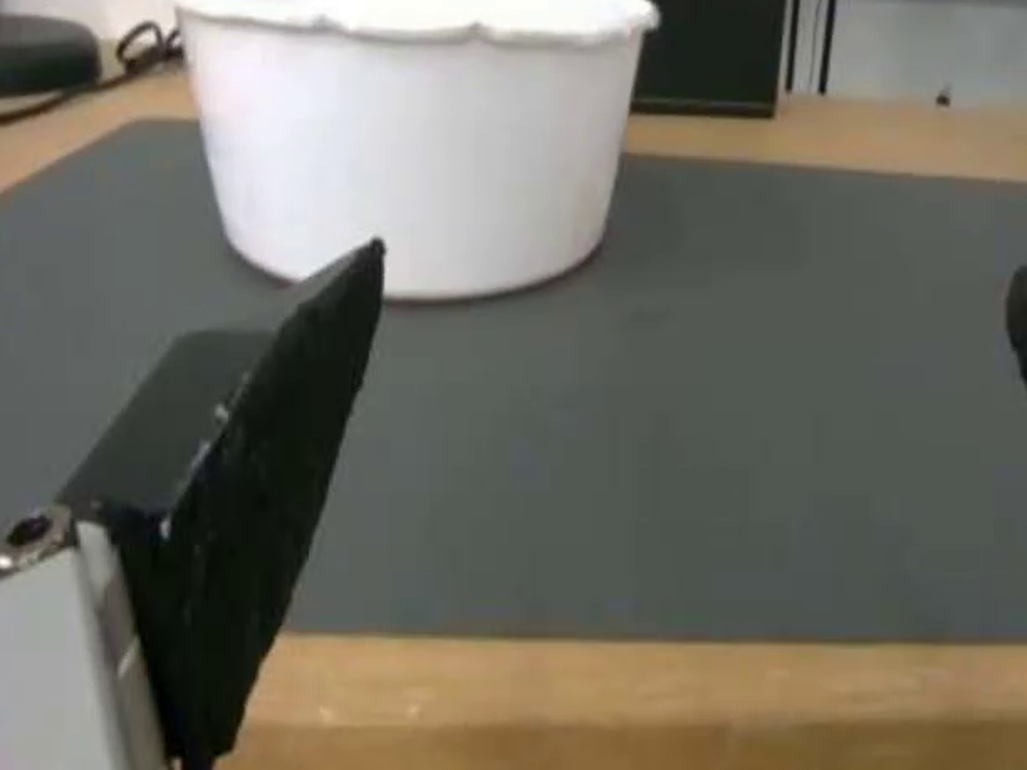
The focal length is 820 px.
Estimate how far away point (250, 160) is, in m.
0.345
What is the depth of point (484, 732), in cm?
19.7
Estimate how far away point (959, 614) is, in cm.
23.6
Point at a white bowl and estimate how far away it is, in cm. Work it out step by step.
Position in the image: (443, 119)
Endpoints: (203, 130), (621, 137)
Size in the image = √((621 - 203)² + (137 - 130)²) = 418 px
Actual size ≈ 18.5 cm
Distance from the camera = focal length × actual size / size in the image = 820 × 18.5 / 418 = 36.3 cm
